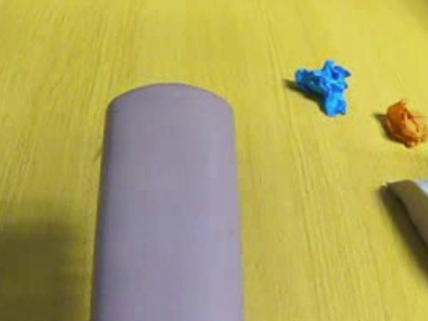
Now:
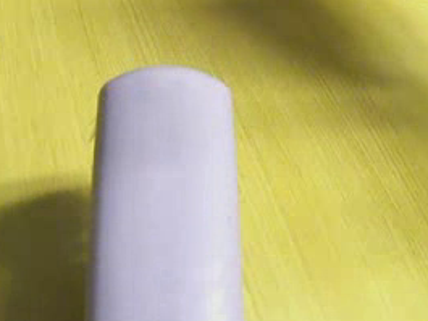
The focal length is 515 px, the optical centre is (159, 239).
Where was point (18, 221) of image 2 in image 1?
hidden
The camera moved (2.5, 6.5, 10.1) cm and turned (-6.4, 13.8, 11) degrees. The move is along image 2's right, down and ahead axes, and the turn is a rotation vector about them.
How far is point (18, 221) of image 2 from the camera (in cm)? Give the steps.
Match in image 1: hidden, so can't triangulate
Depth by eye ≈ 22.1 cm
